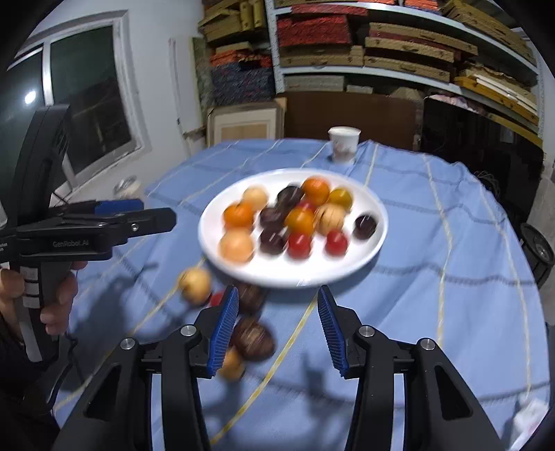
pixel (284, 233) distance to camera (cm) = 27.0
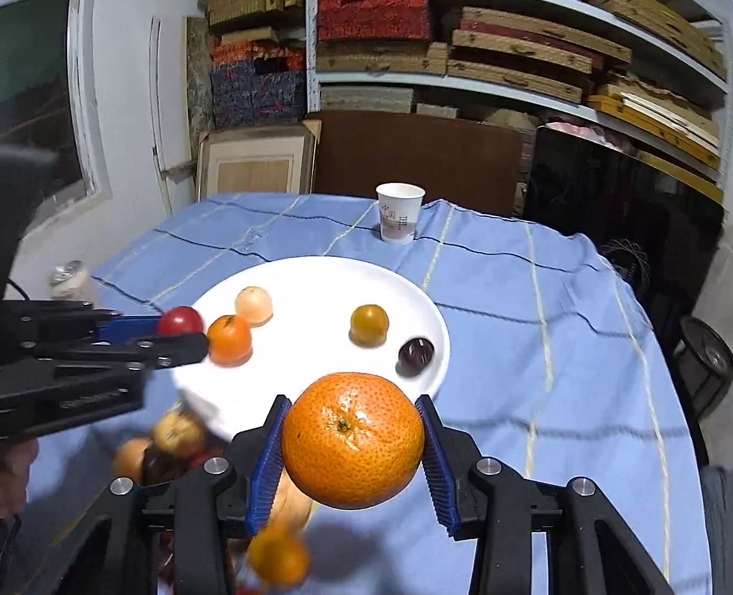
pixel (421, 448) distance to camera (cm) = 9.9
